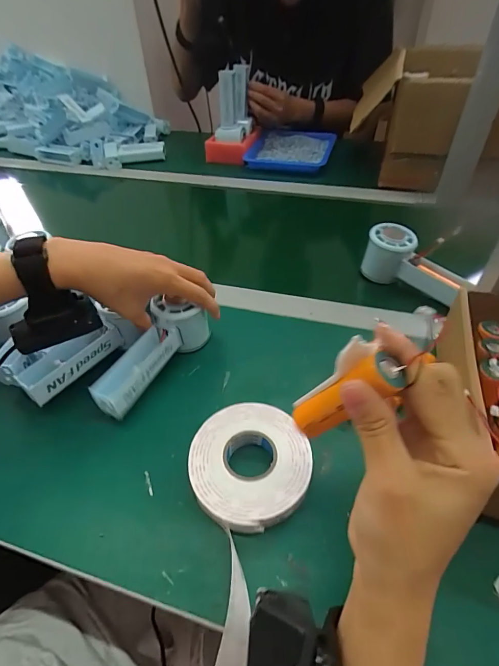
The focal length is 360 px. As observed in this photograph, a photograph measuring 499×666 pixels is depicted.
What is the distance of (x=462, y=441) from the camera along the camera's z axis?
168mm

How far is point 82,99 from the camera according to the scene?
928 millimetres

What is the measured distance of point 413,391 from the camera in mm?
178

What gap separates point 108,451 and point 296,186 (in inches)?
23.30

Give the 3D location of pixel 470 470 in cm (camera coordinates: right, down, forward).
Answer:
(9.8, 6.1, 16.3)

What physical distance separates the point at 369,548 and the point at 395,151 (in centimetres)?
65.5

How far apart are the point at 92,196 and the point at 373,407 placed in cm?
94.6

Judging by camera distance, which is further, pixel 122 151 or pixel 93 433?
pixel 122 151

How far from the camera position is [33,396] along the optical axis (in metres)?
0.33

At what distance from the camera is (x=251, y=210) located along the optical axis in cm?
109.0

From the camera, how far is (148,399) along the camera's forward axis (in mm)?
364

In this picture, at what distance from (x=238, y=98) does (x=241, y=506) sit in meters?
0.86

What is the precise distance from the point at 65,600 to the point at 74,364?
260 millimetres

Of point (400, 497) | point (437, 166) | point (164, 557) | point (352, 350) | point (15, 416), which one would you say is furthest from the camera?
point (437, 166)

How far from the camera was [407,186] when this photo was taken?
67.2 centimetres

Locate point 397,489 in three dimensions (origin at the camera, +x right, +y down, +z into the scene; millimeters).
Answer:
(65, 69, 161)

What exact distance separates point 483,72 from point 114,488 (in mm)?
689

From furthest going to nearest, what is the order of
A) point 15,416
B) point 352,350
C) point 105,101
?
point 105,101, point 15,416, point 352,350

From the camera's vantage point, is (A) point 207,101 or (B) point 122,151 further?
(A) point 207,101

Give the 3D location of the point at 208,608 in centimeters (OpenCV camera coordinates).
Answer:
(-2.7, 18.1, 23.9)

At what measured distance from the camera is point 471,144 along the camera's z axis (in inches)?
23.03

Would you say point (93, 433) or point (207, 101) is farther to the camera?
point (207, 101)

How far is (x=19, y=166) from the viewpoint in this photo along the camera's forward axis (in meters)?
0.85
